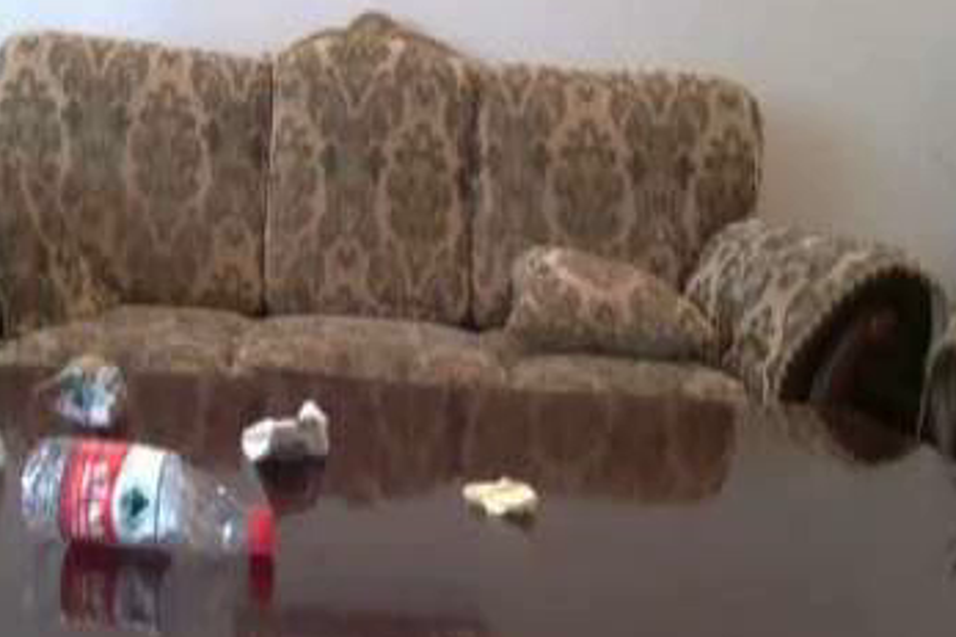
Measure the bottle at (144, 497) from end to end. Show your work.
Real size ~ 21.2 cm
Edges: (24, 484), (271, 511)
Size in the image = sqrt((271 - 24)**2 + (511 - 484)**2) = 248 px
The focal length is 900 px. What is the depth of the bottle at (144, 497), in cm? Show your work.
Distance from the camera = focal length * real size / size in the image = 900 * 21.2 / 248 = 76.9 cm
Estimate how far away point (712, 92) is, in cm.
229.8
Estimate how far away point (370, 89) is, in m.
2.31
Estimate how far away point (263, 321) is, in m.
2.17
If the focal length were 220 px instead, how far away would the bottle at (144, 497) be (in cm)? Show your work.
Distance from the camera = focal length * real size / size in the image = 220 * 21.2 / 248 = 18.8 cm
